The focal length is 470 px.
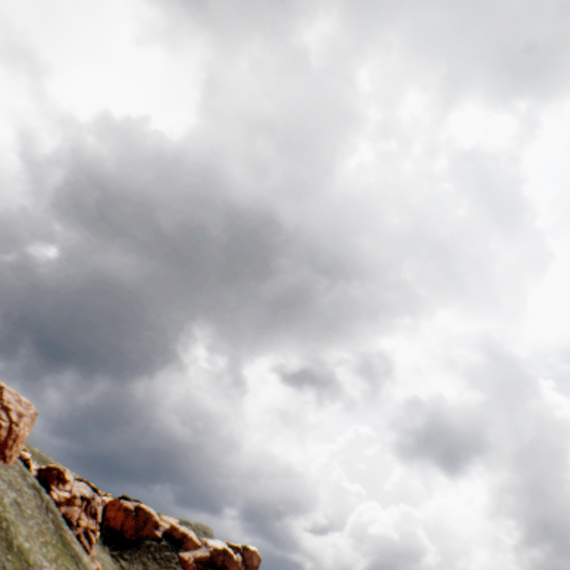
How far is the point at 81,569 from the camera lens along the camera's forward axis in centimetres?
4671

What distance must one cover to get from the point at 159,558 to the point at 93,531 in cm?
1719

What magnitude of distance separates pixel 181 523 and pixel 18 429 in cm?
3427

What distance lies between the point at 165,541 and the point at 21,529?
33372 mm

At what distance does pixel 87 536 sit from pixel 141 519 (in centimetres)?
1856

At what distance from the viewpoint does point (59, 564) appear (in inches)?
1724

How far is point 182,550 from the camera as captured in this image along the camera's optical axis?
71.1m

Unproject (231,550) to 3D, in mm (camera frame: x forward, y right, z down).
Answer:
(74444, -7034, 39208)

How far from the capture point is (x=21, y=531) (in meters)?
42.3

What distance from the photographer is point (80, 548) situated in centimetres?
5010

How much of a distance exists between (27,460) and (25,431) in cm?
707

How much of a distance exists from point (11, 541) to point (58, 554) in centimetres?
628

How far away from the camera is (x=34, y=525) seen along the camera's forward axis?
148ft

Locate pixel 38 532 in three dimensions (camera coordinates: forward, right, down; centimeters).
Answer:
(4470, -2034, 2085)

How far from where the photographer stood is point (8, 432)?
5111 cm

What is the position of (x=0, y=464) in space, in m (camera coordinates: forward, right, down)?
(49.07, -25.86, 16.51)

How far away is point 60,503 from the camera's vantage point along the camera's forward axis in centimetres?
5748

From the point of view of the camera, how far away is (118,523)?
6975 centimetres
